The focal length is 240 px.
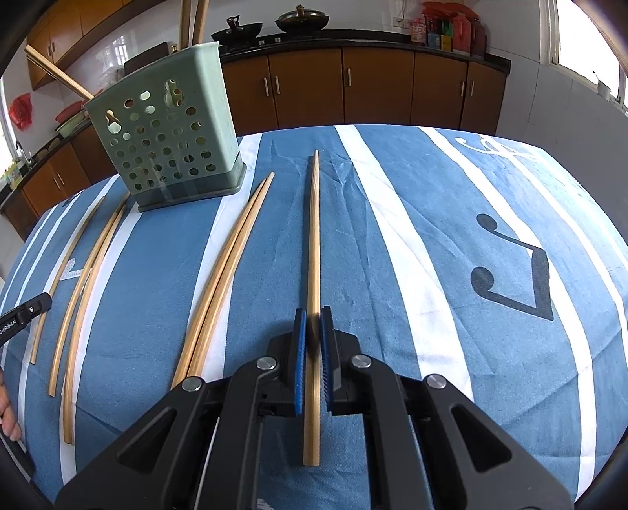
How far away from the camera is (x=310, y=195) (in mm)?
207

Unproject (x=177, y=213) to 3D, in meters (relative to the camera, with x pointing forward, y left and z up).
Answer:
(0.211, 0.134, 0.041)

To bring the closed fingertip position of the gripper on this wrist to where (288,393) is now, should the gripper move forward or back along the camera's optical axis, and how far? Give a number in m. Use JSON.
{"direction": "back", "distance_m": 0.060}

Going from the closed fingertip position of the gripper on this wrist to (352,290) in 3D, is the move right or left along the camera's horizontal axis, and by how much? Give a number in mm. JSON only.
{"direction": "right", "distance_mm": 22}

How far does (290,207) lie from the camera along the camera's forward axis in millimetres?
198

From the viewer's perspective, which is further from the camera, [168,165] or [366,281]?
[168,165]

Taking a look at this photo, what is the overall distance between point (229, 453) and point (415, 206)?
0.204 m

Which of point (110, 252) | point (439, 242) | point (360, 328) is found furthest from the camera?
point (110, 252)

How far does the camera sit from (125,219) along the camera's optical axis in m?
0.219

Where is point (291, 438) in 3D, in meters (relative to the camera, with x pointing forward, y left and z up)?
(0.091, 0.011, -0.088)

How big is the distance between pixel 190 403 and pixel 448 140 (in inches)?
15.49

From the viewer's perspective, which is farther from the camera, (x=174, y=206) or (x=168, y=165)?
(x=174, y=206)

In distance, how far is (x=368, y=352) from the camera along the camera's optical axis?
0.387ft

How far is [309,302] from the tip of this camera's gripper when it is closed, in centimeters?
1.2

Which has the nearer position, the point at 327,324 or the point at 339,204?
the point at 327,324

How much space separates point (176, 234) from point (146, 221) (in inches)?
2.34

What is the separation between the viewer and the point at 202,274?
16.0 centimetres

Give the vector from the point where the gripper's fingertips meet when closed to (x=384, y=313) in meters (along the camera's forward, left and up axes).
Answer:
(0.003, -0.039, 0.003)

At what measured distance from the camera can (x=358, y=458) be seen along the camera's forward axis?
83 millimetres

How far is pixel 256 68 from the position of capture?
96.1 cm

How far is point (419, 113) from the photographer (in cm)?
120.5

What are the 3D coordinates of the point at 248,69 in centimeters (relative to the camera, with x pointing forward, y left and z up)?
(95.6, 34.2, 96.7)

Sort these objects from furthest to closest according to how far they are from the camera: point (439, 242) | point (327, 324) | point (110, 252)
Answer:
point (110, 252), point (439, 242), point (327, 324)

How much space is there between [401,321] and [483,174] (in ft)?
0.754

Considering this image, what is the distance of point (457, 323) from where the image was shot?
121mm

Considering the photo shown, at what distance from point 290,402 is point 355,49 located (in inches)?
55.98

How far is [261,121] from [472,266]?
4.509 ft
